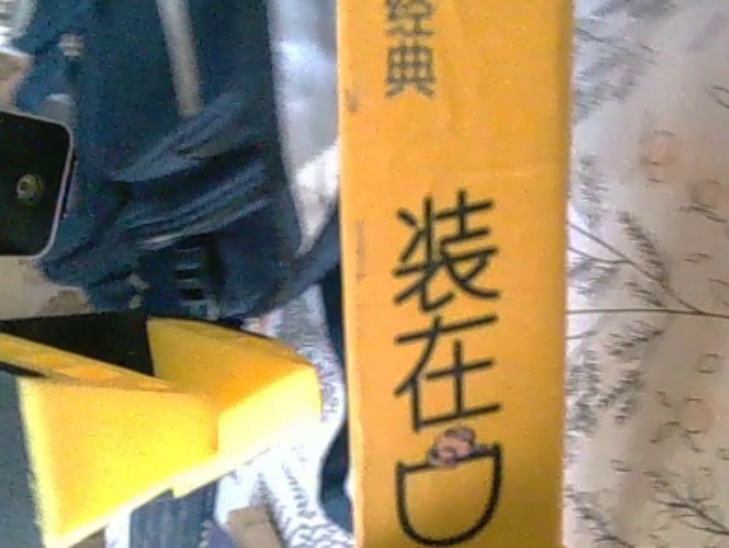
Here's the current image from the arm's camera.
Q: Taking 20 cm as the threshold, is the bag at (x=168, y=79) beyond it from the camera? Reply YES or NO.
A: YES
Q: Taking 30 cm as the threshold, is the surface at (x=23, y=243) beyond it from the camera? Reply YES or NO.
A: NO
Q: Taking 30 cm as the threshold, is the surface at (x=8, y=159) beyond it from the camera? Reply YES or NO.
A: NO
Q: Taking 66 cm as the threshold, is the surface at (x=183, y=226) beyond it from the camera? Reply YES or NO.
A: NO
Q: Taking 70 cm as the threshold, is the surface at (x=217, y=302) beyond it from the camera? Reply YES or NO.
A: NO
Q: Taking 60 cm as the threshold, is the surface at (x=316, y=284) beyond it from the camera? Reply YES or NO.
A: NO
